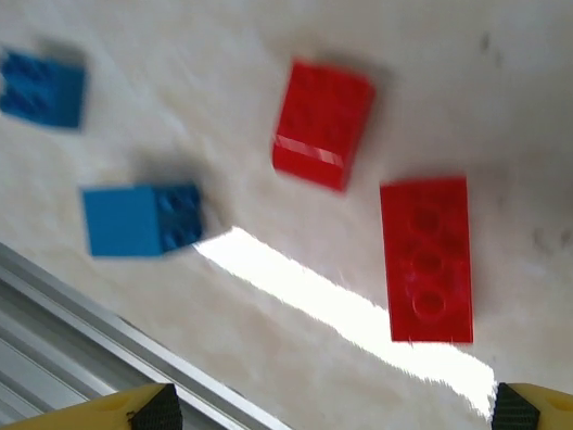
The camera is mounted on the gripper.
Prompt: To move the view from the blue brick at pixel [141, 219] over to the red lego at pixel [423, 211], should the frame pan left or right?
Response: Right

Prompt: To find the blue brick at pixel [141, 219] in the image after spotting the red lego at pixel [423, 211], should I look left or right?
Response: Left

